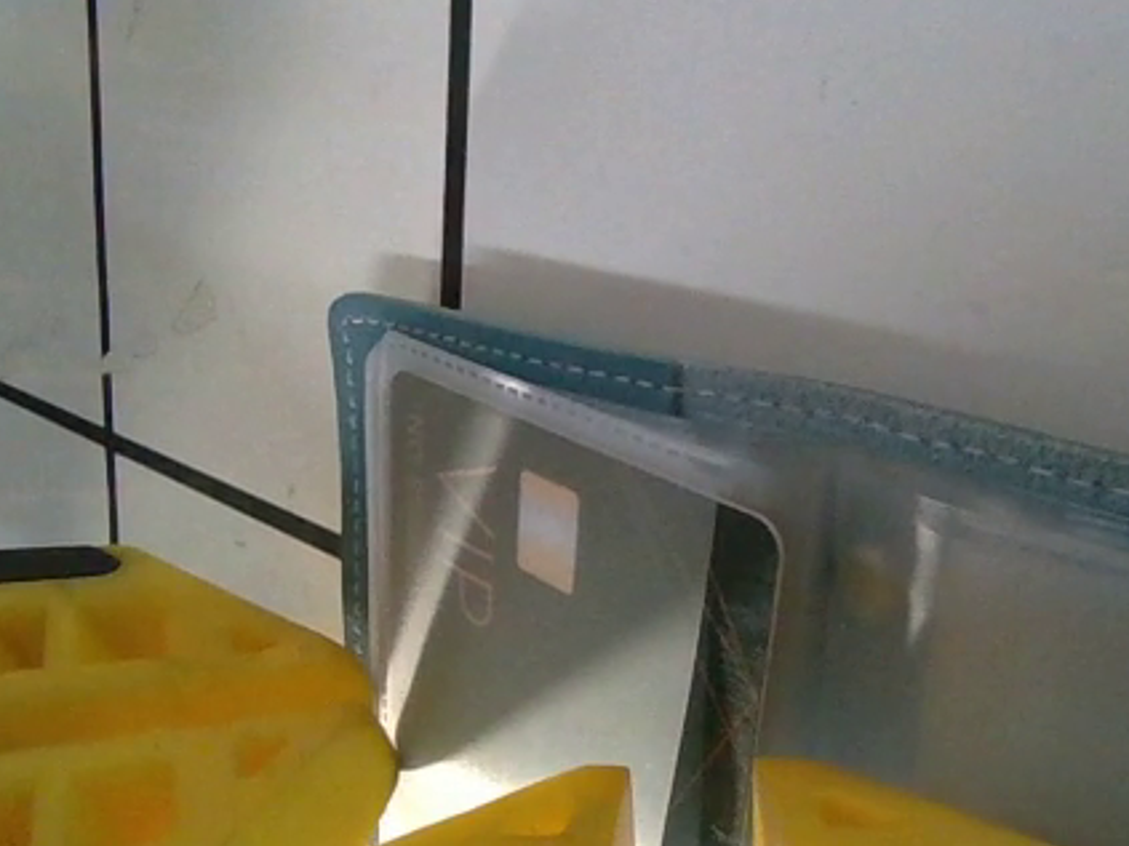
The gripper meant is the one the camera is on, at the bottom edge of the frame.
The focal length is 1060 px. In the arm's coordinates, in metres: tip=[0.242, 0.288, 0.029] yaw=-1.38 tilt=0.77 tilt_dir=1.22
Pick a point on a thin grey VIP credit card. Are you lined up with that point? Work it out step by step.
Thin grey VIP credit card: pixel (561, 633)
Spot straight below the gripper: (750, 784)
Error right in the image ≈ -0.024 m
Error up in the image ≈ 0.011 m
Image right, in the arm's axes = (cos(yaw), sin(yaw)) = (cos(-1.38), sin(-1.38)) = (0.190, -0.982)
Image up, in the arm's axes = (-sin(yaw), cos(yaw)) = (0.982, 0.190)
Move = error right * image right + error up * image up = -0.024 * (0.190, -0.982) + 0.011 * (0.982, 0.190) = (0.006, 0.026) m
New position = tip + move = (0.242, 0.288) + (0.006, 0.026) = (0.248, 0.314) m
Length of the move = sqrt(0.006^2 + 0.026^2) = 0.027 m
Lined up (within 0.02 m)? 0.027 >= 0.02, so no
